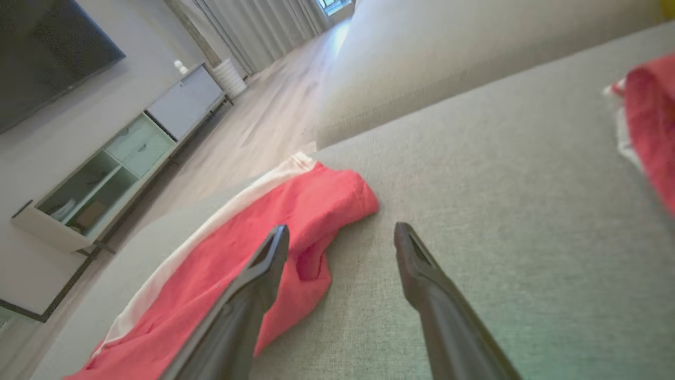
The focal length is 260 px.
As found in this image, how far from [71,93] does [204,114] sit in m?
0.946

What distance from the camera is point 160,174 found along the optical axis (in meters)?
2.399

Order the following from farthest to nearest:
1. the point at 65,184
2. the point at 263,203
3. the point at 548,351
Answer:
the point at 65,184 → the point at 263,203 → the point at 548,351

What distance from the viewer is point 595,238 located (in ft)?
0.416

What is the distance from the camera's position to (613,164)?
0.476 feet

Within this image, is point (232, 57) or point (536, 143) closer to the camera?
point (536, 143)

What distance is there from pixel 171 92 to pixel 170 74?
0.601m

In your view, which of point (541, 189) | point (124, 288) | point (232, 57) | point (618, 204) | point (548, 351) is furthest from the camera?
point (232, 57)

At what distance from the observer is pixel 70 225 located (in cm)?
152.6

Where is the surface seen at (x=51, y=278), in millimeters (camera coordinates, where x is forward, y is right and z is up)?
(1523, -1780, -422)

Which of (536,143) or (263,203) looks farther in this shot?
(263,203)

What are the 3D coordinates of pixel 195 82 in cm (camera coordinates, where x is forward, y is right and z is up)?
(242.3, -135.2, 121.4)

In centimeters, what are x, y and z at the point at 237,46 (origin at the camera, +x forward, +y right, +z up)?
(334.7, -131.6, 215.3)

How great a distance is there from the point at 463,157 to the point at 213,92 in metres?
2.990

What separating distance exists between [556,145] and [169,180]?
2.487 metres

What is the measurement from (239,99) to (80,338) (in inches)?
118.36

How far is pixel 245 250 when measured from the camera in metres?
0.230

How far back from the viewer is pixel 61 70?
67.31 inches

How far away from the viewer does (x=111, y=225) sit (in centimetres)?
167.1

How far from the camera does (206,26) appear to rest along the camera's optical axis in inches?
118.67

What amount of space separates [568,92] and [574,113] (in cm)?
3.8

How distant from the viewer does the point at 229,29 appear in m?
3.219

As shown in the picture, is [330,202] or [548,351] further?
[330,202]
